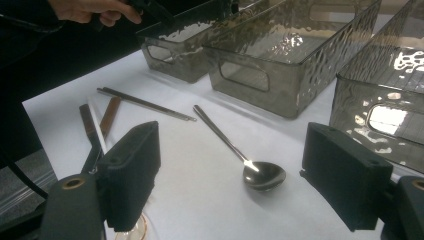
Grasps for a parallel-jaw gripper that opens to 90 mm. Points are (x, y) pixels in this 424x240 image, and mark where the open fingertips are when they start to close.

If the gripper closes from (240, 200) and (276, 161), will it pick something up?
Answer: Yes

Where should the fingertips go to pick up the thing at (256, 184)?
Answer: [[242, 201], [273, 160]]

